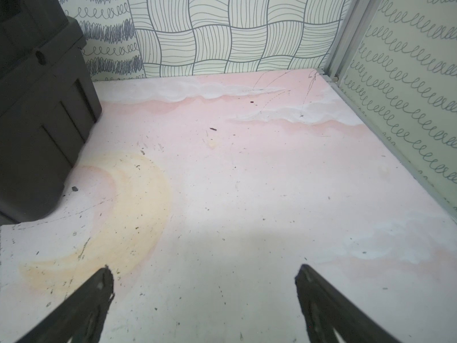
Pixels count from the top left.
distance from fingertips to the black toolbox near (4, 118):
16.9 centimetres
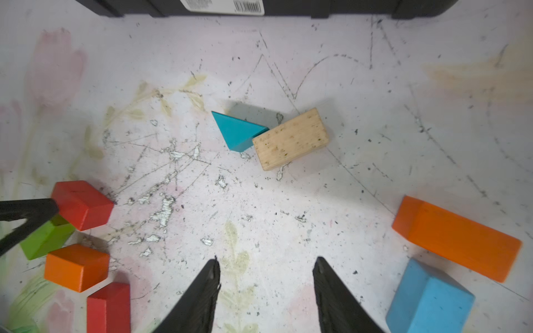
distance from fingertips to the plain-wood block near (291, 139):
9.7 centimetres
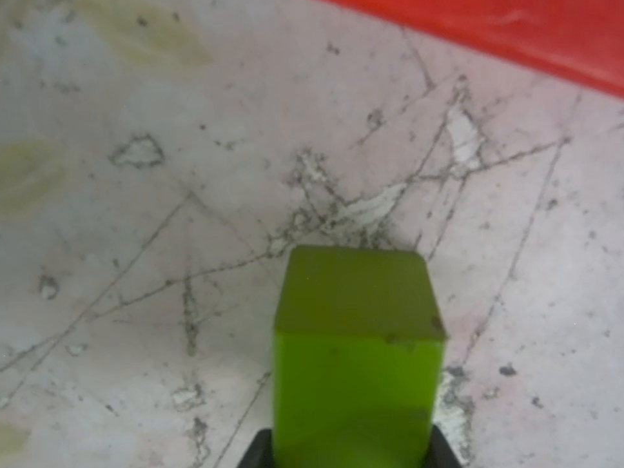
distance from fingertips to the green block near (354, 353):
3.4 centimetres
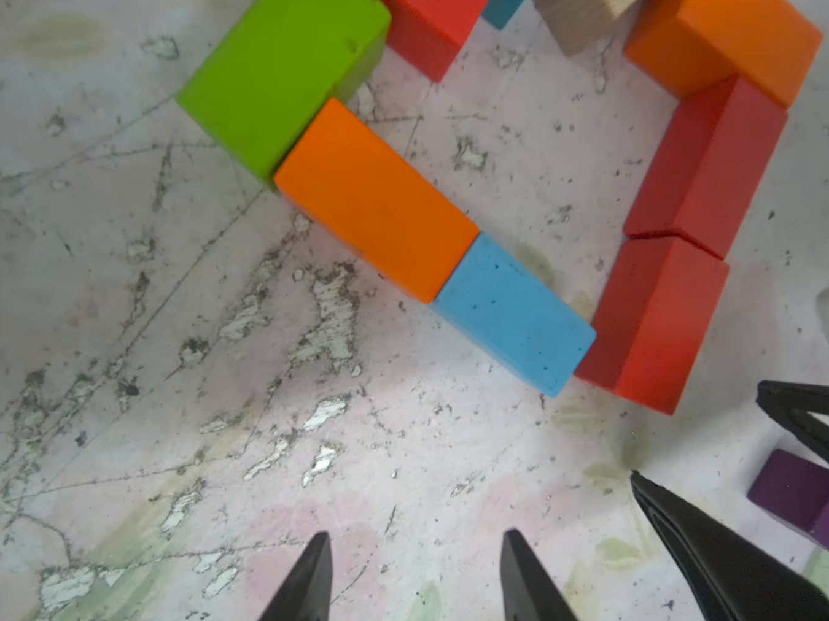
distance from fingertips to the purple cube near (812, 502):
20.7 centimetres
